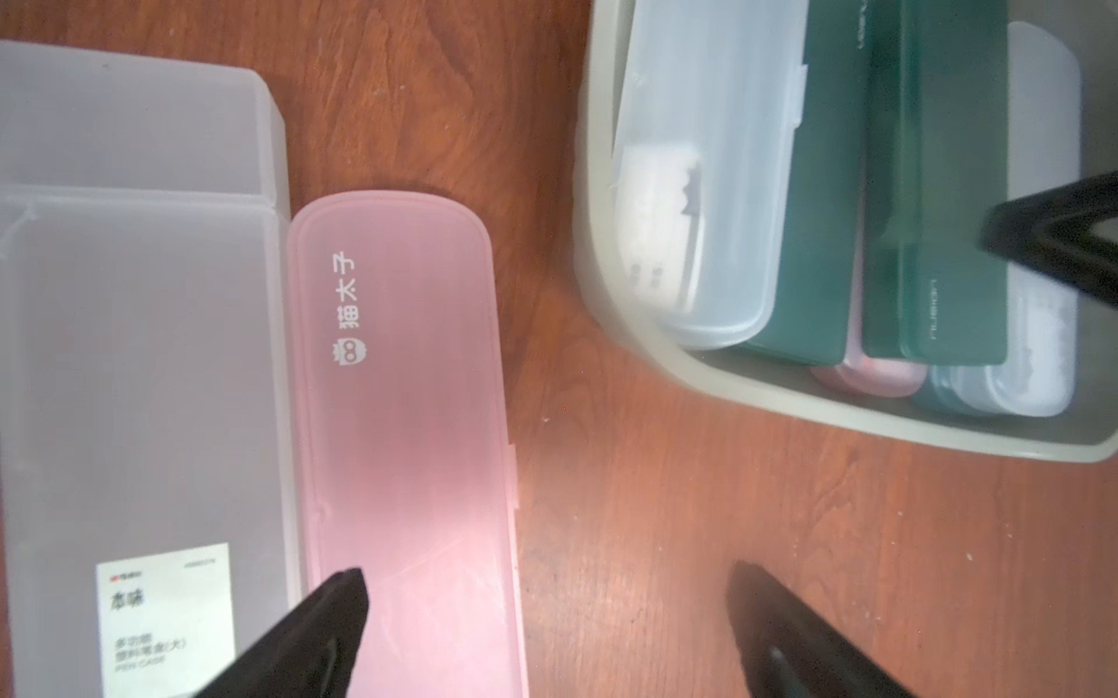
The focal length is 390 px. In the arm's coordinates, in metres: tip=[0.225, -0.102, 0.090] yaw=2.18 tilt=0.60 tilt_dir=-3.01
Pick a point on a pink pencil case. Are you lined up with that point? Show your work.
Pink pencil case: at (397, 384)
Where the gripper would land if lowered straight down: (501, 502)
Error right in the picture: about -0.040 m
Error up in the picture: about 0.045 m
Picture right, in the arm's axes = (cos(yaw), sin(yaw)) = (cos(2.18), sin(2.18)) = (-0.572, 0.820)
Picture up, in the arm's axes = (-sin(yaw), cos(yaw)) = (-0.820, -0.572)
Move = error right * picture right + error up * picture up = -0.040 * (-0.572, 0.820) + 0.045 * (-0.820, -0.572) = (-0.014, -0.059) m
Target = tip + move = (0.225, -0.102) + (-0.014, -0.059) = (0.211, -0.161) m
Distance to move = sqrt((-0.014)^2 + (-0.059)^2) = 0.061 m
Lined up (within 0.02 m)? 0.061 >= 0.02, so no
